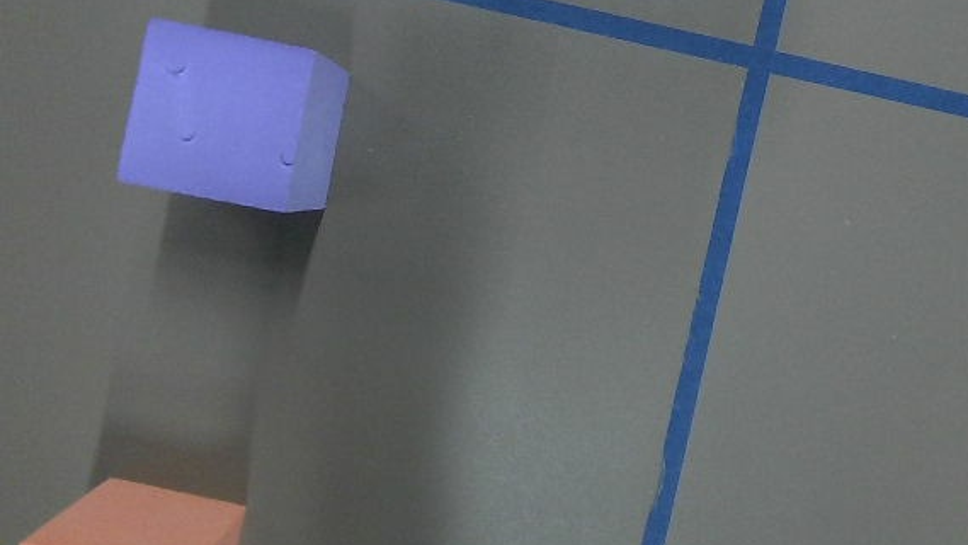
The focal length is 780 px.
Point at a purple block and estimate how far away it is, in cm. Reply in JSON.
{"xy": [235, 113], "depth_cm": 28.2}
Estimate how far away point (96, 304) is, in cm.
34.0
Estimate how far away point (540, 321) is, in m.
0.35
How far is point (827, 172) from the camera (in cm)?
35.1
